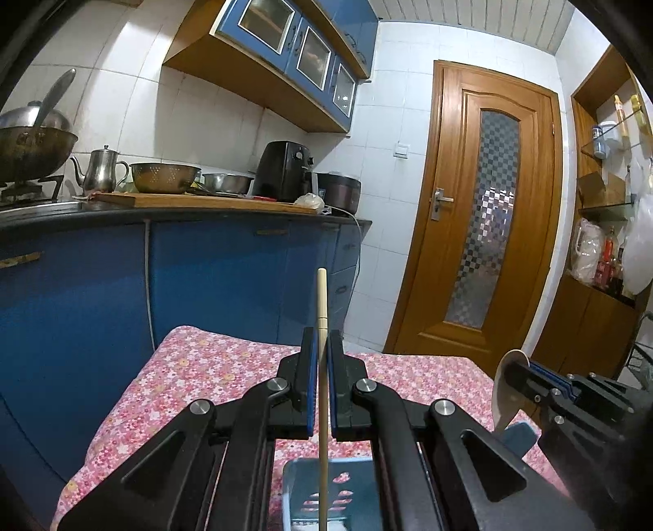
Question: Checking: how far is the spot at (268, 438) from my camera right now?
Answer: 6 cm from the camera.

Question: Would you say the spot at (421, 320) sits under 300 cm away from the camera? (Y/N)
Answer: Y

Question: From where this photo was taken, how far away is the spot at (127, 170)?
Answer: Its depth is about 58 cm.

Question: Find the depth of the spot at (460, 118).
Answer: Depth: 109 cm.

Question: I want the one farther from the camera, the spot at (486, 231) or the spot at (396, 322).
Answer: The spot at (396, 322) is further away.

